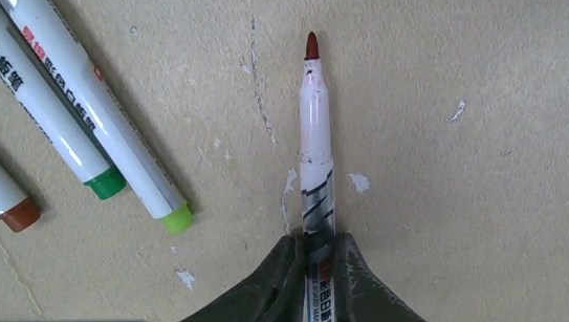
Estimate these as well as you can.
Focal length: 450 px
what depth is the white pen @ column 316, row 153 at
Roughly 13.1 cm from the viewpoint.
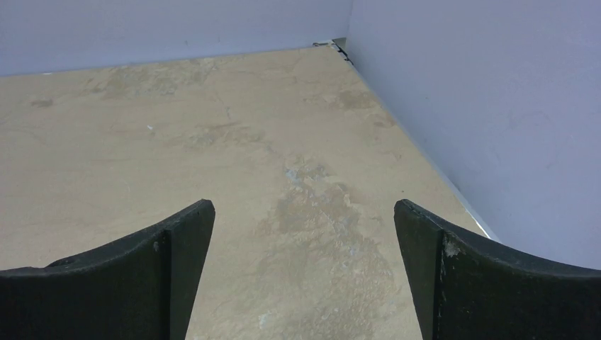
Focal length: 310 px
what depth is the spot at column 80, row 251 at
Roughly 24.1 cm from the viewpoint.
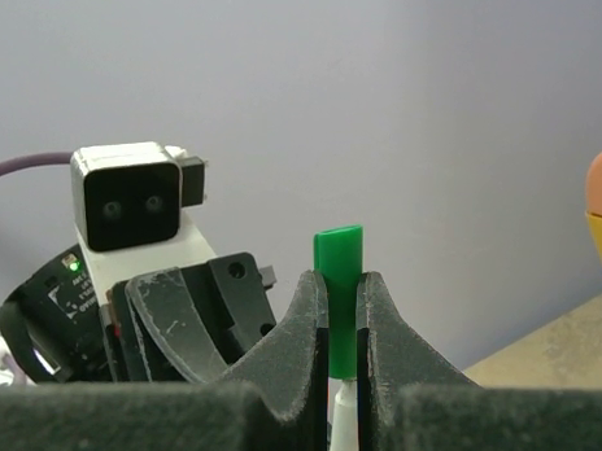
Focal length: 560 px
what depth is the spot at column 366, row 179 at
Roughly 71.8 cm from the viewpoint.
